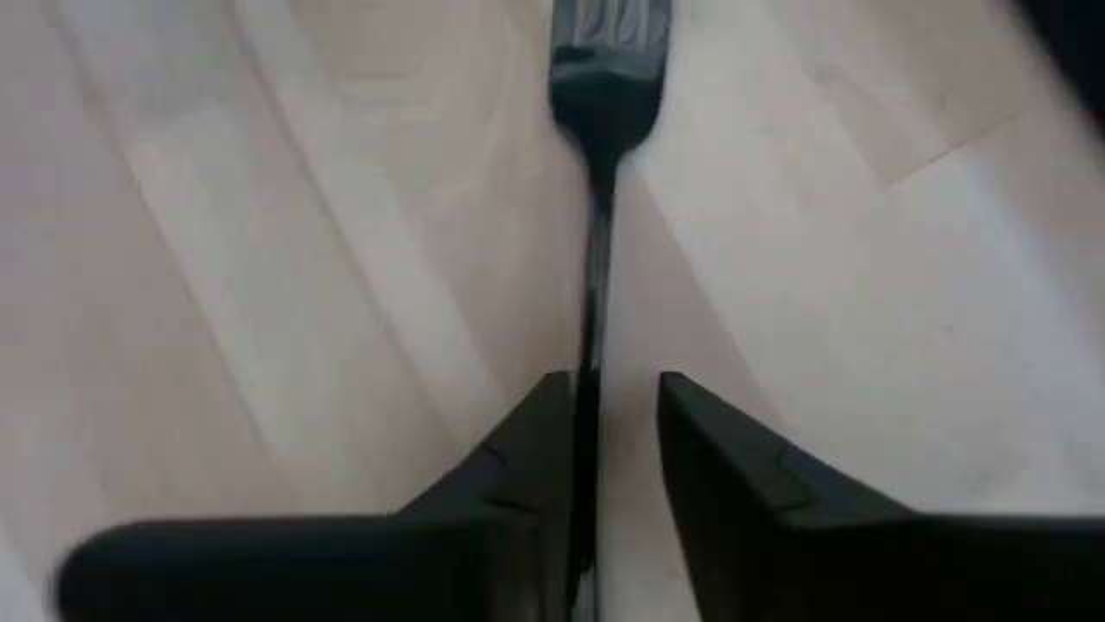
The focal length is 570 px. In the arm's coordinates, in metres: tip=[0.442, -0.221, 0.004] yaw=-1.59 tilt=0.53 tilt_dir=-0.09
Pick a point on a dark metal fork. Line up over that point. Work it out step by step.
Dark metal fork: pixel (596, 208)
Where the gripper would land: (604, 408)
Gap right in the image: about -0.001 m
Gap up in the image: about 0.041 m
Image right, in the arm's axes = (cos(yaw), sin(yaw)) = (cos(-1.59), sin(-1.59)) = (-0.019, -1.000)
Image up, in the arm's axes = (-sin(yaw), cos(yaw)) = (1.000, -0.019)
Move = gap right * image right + gap up * image up = -0.001 * (-0.019, -1.000) + 0.041 * (1.000, -0.019) = (0.041, 0.000) m
Goal = tip + move = (0.442, -0.221) + (0.041, 0.000) = (0.483, -0.221) m
Distance to move = sqrt(0.041^2 + 0.000^2) = 0.041 m
Lined up before moving (within 0.02 m)? 0.041 >= 0.02, so no
